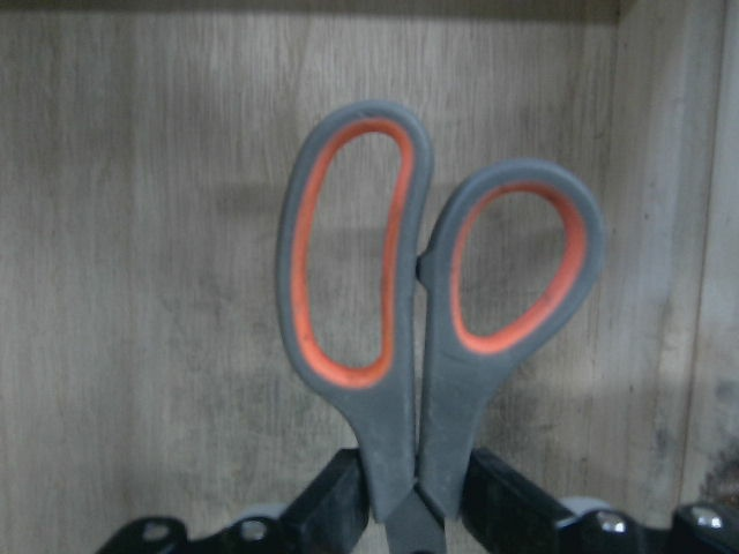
Q: From this vantage point, how far off is pixel (454,283) (cm)? Tell me briefly.
A: That's 13.4 cm.
Q: In the actual world, pixel (60,374) is how far from the scissors at (387,417) (cm)? Tell me briefly.
A: Roughly 11.4 cm.
Q: What's the camera depth reading for the scissors at (387,417) (cm)? Tell me briefly.
A: Somewhere near 13.3 cm.
Q: Which is further off, pixel (521,174) or pixel (150,22)? Tell me briefly.
A: Pixel (150,22) is the more distant one.
Q: Camera-to-pixel (380,451) range (cm)? Tell me briefly.
A: 13.4 cm from the camera.
Q: Checking: how far is pixel (150,22) from pixel (206,34) (cm)? Tell me briefly.
A: Estimated: 1.7 cm.
